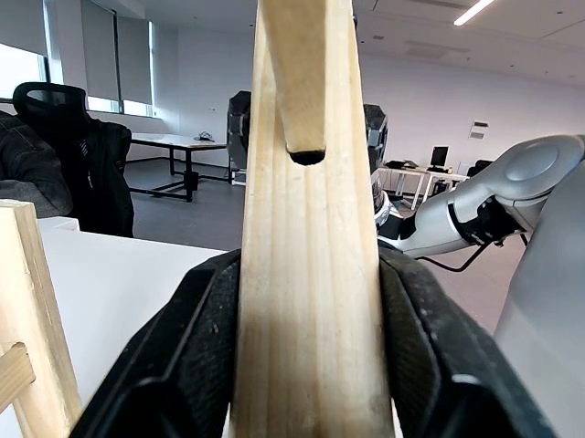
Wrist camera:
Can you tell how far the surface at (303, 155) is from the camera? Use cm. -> 8.7
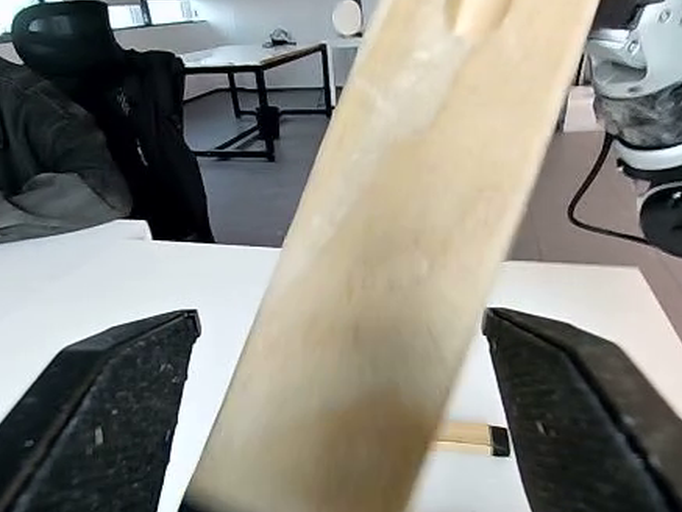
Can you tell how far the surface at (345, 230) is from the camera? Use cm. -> 9.1
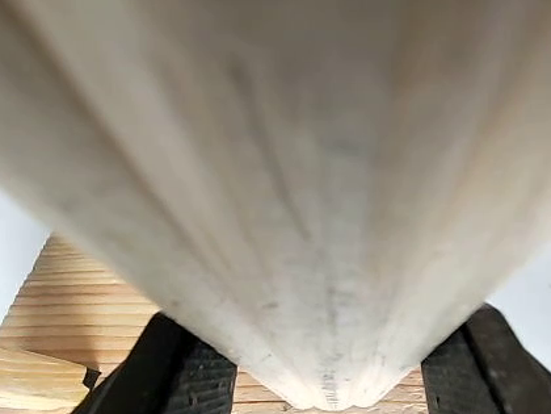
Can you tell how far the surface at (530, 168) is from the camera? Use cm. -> 4.2
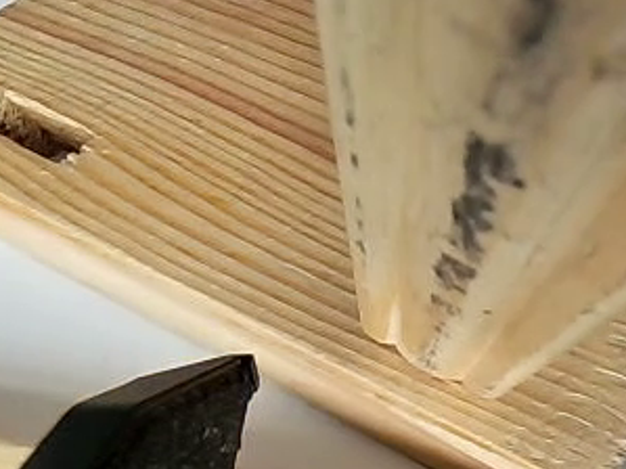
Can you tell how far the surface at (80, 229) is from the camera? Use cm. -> 17.8
